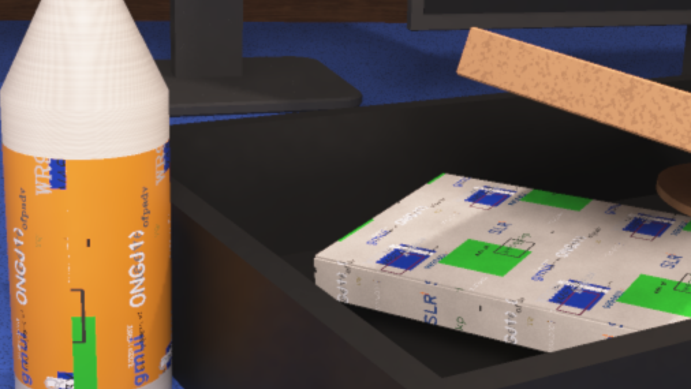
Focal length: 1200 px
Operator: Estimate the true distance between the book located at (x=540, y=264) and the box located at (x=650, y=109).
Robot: They're about 3.8 inches apart.
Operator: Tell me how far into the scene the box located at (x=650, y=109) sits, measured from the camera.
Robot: Estimated at 17.6 inches.
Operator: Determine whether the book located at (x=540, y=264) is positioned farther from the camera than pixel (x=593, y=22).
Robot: No.
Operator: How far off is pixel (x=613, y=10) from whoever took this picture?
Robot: Estimated at 34.6 inches.
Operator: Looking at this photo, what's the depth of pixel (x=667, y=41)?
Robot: Its depth is about 50.6 inches.
